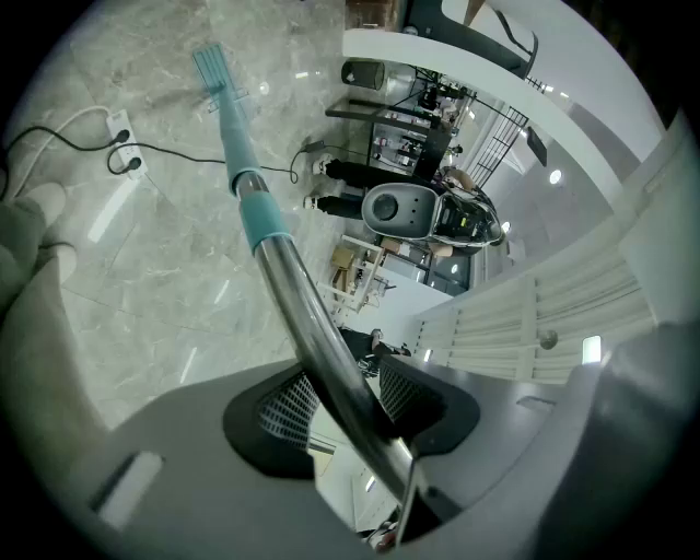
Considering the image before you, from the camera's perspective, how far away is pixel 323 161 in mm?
1060

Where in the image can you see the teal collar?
(257, 213)

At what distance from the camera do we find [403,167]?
1.265 m

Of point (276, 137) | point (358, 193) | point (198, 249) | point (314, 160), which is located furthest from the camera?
point (358, 193)

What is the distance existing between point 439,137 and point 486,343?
294.2cm

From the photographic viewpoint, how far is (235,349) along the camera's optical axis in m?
1.004

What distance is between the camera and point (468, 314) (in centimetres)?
289.8

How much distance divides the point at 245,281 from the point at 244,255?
7.05 inches

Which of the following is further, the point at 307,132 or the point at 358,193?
the point at 358,193

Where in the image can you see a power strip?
[121,148]

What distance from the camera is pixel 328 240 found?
2119 mm

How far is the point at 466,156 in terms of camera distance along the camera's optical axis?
4649 mm

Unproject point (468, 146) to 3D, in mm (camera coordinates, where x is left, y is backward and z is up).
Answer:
(-4357, -4256, 4856)

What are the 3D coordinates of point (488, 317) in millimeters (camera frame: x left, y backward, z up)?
(-2400, -2318, -681)

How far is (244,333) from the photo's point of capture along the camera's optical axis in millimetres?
1067

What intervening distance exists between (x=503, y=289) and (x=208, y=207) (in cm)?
340.0

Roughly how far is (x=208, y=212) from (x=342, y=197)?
1.559 m

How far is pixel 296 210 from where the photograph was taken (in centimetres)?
114.2

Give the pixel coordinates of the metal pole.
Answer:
(318, 329)

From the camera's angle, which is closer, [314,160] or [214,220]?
[214,220]
